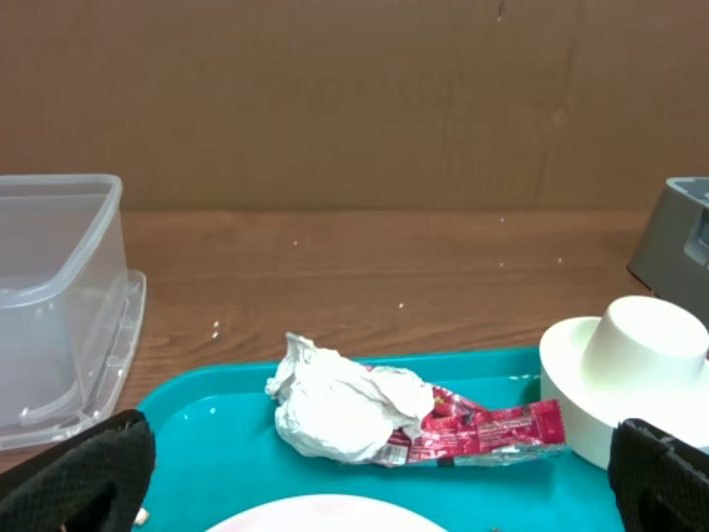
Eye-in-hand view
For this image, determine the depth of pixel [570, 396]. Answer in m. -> 0.271 metres from the camera.
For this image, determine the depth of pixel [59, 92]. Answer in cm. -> Maybe 52.8 centimetres.
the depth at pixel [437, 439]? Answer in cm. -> 27.7 centimetres from the camera.
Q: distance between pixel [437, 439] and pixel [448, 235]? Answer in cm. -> About 32.7 centimetres, straight-line.
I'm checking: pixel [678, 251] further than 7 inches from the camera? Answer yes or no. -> yes
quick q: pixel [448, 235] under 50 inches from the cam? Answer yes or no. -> yes
